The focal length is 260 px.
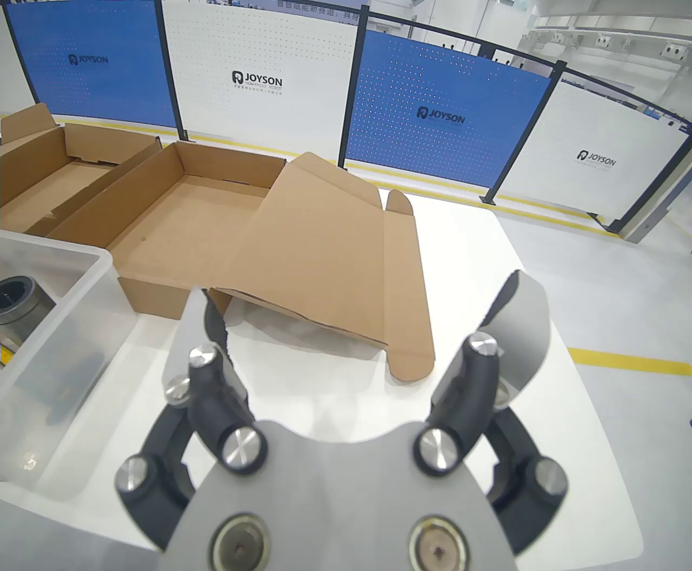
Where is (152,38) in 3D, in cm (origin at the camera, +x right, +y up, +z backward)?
(-149.6, 181.4, -178.8)

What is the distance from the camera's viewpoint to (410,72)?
1.871 metres

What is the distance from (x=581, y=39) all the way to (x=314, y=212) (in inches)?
140.68

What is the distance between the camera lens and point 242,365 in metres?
0.274

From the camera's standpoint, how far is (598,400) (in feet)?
3.805

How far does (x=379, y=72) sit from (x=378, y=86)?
9.2cm

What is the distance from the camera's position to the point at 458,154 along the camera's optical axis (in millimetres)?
2270

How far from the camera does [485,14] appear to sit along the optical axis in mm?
2085

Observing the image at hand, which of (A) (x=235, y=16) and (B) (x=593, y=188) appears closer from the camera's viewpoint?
(A) (x=235, y=16)

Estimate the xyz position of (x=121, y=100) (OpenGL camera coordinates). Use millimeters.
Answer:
(-2011, 1555, -2124)

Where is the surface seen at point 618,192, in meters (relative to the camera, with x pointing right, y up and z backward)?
(2.602, 0.784, -2.300)

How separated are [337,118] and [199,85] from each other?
1174 mm

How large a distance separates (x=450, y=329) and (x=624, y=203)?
338.1cm

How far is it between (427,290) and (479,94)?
226.8 centimetres

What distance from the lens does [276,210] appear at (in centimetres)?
36.7

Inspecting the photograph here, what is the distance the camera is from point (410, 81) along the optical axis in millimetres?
1911

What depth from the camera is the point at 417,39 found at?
1.782 m

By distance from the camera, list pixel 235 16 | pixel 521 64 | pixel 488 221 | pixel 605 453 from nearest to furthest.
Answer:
pixel 605 453 < pixel 488 221 < pixel 235 16 < pixel 521 64

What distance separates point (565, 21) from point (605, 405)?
3.394 meters

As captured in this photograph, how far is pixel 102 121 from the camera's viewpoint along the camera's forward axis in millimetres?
2252

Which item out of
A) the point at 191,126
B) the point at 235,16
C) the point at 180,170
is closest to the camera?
the point at 180,170

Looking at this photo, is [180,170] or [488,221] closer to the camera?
[180,170]
